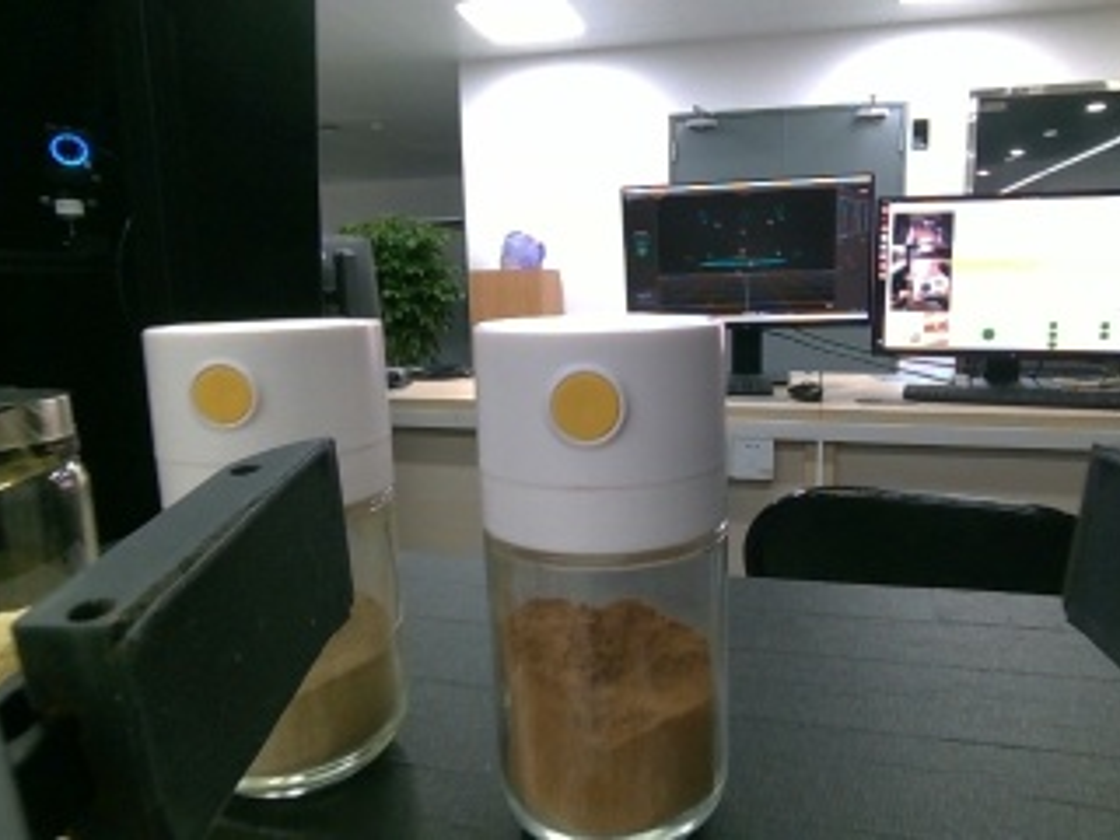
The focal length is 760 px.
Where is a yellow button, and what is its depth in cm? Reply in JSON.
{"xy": [589, 393], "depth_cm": 15.3}
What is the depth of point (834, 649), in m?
0.286
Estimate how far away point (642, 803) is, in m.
0.174
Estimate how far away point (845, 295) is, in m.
1.799
